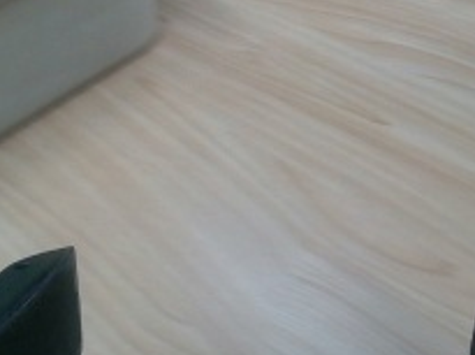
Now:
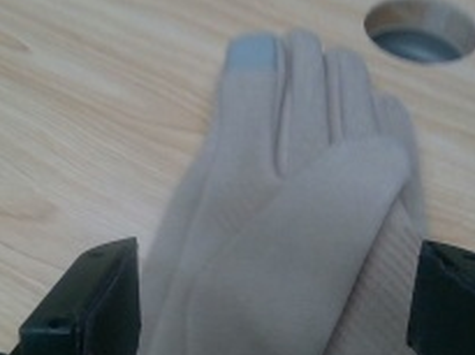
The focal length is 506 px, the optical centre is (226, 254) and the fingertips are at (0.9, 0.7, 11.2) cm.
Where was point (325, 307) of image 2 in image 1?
out of view
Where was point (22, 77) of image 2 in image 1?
[388, 147]
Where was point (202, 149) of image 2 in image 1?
out of view
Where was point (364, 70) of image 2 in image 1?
out of view
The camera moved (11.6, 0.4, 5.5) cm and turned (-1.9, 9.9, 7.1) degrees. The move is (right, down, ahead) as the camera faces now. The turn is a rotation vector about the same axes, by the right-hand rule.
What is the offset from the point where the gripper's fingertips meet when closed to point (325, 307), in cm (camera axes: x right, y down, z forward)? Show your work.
Match in image 1: out of view, so can't triangulate
Estimated depth ~ 11.4 cm
Right of the camera = (x - centre x) * depth / focal length = (325 - 226) * 11.4 / 506 = 2.2 cm
Down from the camera = (y - centre y) * depth / focal length = (307 - 254) * 11.4 / 506 = 1.2 cm
From the fingertips = (right, down, depth) - fingertips = (2.2, 1.2, 11.4) - (0.9, 0.7, 11.2) = (1.3, 0.5, 0.2) cm
Would closing now pinch that exact spot? yes
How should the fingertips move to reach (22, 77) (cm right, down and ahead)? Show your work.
Match in image 1: (388, 147)
Lens distortion: small
With the camera's turn undone = (388, 147) rotated by (1.9, -9.9, -7.1) degrees = (282, 120)
Disparity in x = 282 - 22 = 260 px
Pixels from centre = 282 - 226 = 56 px
Depth = (focal length * move right - pixels from centre * move ahead) / disparity = (506 * 11.6 - 56 * 5.5) / 260 = (5869.6 - 308) / 260 = 5561.6 / 260 = 21.4 cm
Right of the camera = (x - centre x) * depth / focal length = (22 - 226) * 21.4 / 506 = -8.6 cm
Down from the camera = (y - centre y) * depth / focal length = (77 - 254) * 21.4 / 506 = -7.5 cm
From the fingertips = (right, down, depth) - fingertips = (-8.6, -7.5, 21.4) - (0.9, 0.7, 11.2) = (-9.5, -8.2, 10.2) cm
Would closing now pinch that exact spot? no
